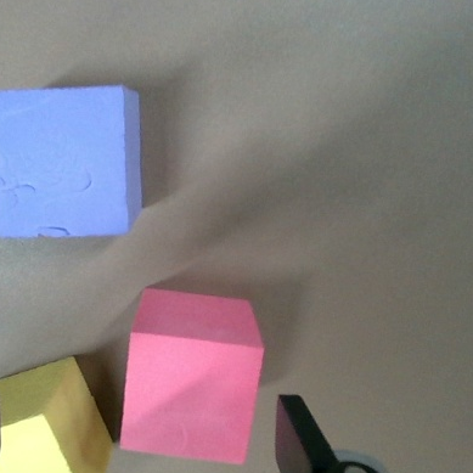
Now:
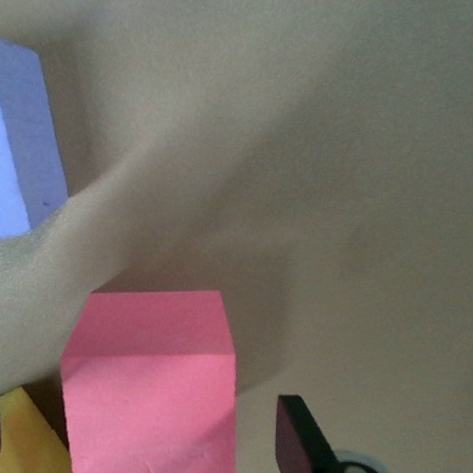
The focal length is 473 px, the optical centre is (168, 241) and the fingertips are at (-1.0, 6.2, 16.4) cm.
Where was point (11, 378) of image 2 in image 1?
[66, 348]
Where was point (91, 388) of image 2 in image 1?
[149, 359]
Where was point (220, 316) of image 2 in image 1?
[251, 318]
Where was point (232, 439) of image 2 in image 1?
[251, 416]
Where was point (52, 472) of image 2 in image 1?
[90, 429]
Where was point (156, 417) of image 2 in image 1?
[194, 389]
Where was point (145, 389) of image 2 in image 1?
[190, 366]
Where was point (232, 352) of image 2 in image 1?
[261, 346]
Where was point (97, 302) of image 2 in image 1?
[151, 295]
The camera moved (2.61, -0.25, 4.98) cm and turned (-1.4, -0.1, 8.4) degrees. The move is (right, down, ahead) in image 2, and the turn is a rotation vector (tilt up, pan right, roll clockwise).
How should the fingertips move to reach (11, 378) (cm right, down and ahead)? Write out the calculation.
In image 1: (66, 348)
Lens distortion: small
With the camera's turn undone = (66, 348) rotated by (1.4, 0.1, -8.4) degrees = (83, 349)
Shift in x = 83 − 11 = 72 px
Pixels from centre = 83 − 168 = -85 px
Depth = (focal length × move right − pixels from centre × move ahead) ÷ shift = (473 × 2.61 − (-85) × 4.98) ÷ 72 = (1234.53 − (-423.3)) ÷ 72 = 1657.83 ÷ 72 = 23.0 cm
Right of the camera = (x − centre x) × depth ÷ focal length = (11 − 168) × 23.0 ÷ 473 = -7.6 cm
Down from the camera = (y − centre y) × depth ÷ focal length = (378 − 241) × 23.0 ÷ 473 = 6.7 cm
Offset = (right, down, depth) − fingertips = (-7.6, 6.7, 23.0) − (-1.0, 6.2, 16.4) = (-6.6, 0.5, 6.6) cm
Between the fingers? no
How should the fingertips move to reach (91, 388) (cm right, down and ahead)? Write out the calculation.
In image 1: (149, 359)
Lens distortion: small
With the camera's turn undone = (149, 359) rotated by (1.4, 0.1, -8.4) degrees = (166, 348)
Shift in x = 166 − 91 = 75 px
Pixels from centre = 166 − 168 = -2 px
Depth = (focal length × move right − pixels from centre × move ahead) ÷ shift = (473 × 2.61 − (-2) × 4.98) ÷ 75 = (1234.53 − (-9.96)) ÷ 75 = 1244.49 ÷ 75 = 16.6 cm
Right of the camera = (x − centre x) × depth ÷ focal length = (91 − 168) × 16.6 ÷ 473 = -2.7 cm
Down from the camera = (y − centre y) × depth ÷ focal length = (388 − 241) × 16.6 ÷ 473 = 5.2 cm
Offset = (right, down, depth) − fingertips = (-2.7, 5.2, 16.6) − (-1.0, 6.2, 16.4) = (-1.7, -1.0, 0.2) cm
Between the fingers? maybe
